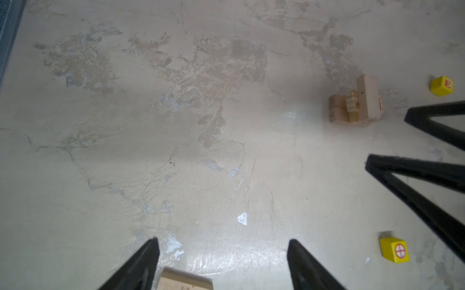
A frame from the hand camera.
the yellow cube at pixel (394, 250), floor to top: 19 millimeters
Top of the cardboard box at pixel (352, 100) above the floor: 45 millimeters
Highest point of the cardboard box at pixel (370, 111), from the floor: 59 millimeters
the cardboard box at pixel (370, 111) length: 77 millimeters
